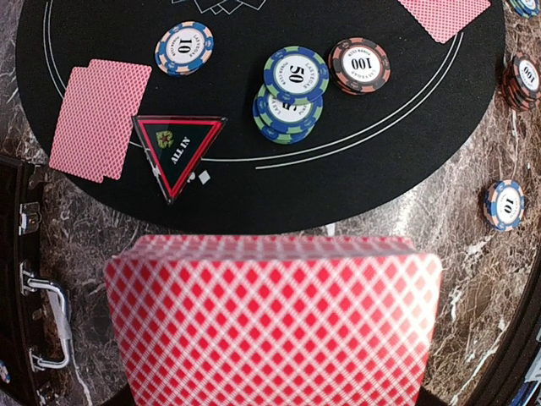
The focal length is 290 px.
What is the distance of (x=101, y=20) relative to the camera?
0.610ft

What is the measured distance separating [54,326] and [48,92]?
22.4 centimetres

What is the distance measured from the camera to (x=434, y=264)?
0.143ft

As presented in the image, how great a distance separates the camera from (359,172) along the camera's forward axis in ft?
0.61

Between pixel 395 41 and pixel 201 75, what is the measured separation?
0.14 meters

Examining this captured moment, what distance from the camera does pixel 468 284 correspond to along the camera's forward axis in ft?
0.62

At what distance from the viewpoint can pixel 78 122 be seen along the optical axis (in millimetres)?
195

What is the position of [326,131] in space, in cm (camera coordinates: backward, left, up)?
(-18.4, -4.2, 4.8)

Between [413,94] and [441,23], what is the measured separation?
7.4cm

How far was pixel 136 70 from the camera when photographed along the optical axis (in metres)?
0.19

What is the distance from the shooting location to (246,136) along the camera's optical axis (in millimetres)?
188

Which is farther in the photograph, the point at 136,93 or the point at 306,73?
the point at 136,93

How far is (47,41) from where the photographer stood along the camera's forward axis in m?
0.19

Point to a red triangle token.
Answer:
(179,152)

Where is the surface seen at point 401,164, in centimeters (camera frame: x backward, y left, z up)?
(-18.2, -9.5, 2.7)

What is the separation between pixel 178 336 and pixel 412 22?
9.49 inches
